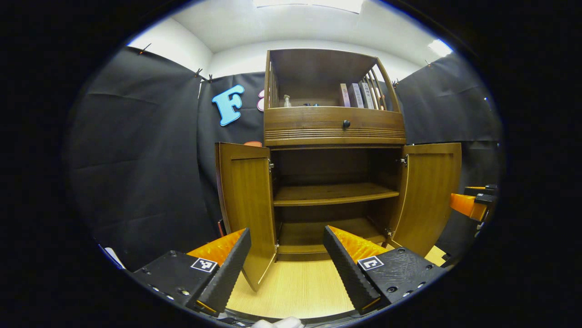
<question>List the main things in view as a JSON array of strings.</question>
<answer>["wooden cabinet", "books", "letter F decoration", "black curtains", "gripper fingers", "ceiling light"]</answer>
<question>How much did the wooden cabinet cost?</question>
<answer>Can't tell from the photo</answer>
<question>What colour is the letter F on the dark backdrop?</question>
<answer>Light blue</answer>
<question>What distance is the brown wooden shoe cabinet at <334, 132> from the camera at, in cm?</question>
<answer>44.5</answer>
